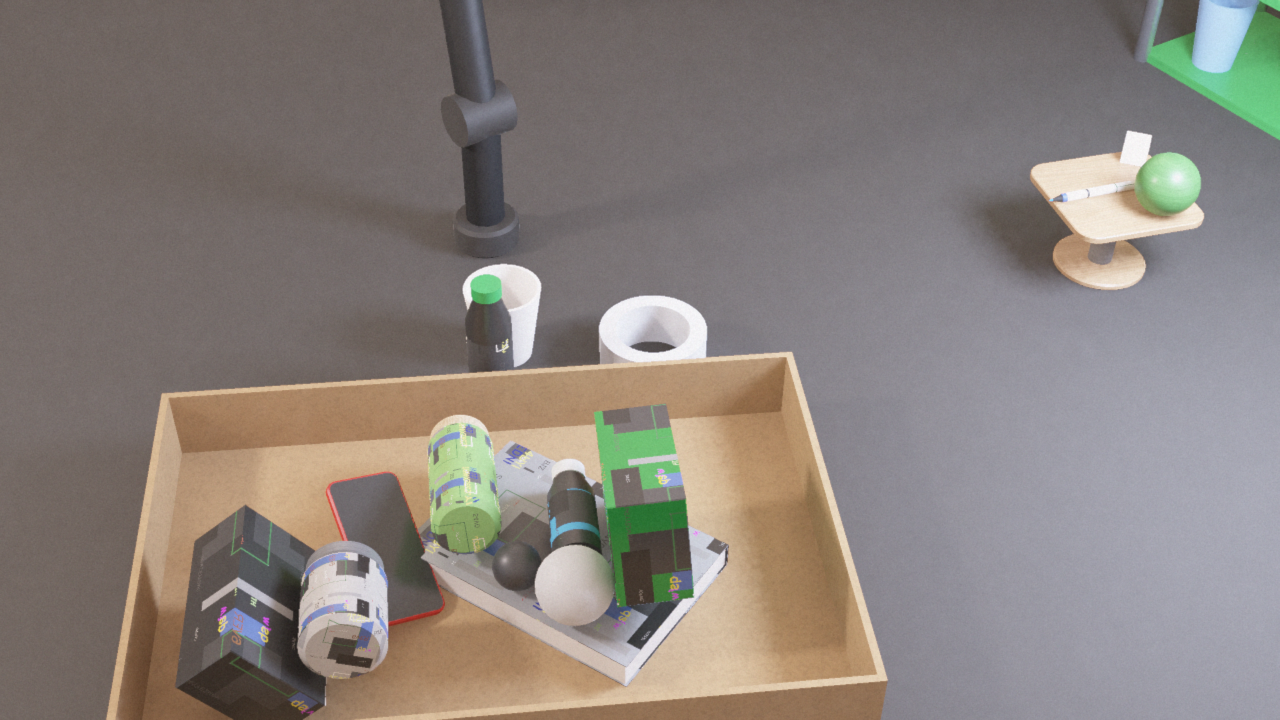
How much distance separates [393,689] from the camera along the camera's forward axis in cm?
131.4

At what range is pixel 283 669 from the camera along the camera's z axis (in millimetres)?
1236

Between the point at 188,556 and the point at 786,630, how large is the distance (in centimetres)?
53.9

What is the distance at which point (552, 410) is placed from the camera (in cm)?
154.4

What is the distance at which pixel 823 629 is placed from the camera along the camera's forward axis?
136.8cm

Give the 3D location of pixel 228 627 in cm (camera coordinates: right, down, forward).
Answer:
(-31.7, 20.6, 121.8)

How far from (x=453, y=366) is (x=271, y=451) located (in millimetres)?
210

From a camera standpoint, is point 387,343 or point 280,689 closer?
point 280,689

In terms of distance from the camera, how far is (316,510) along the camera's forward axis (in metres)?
1.469

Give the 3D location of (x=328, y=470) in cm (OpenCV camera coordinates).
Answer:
(-29.7, 10.5, 150.9)

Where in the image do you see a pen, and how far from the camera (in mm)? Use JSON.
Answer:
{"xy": [1094, 191], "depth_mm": 1703}

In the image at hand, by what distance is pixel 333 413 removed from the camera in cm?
151.3

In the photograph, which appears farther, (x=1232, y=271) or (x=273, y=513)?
(x=1232, y=271)

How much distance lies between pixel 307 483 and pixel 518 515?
216mm

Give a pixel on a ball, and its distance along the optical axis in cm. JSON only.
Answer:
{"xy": [1167, 184], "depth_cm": 163.8}

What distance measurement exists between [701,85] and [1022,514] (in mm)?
818

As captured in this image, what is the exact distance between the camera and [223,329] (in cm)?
167.2

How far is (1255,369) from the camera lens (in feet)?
5.390

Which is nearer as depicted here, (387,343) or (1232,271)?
(387,343)
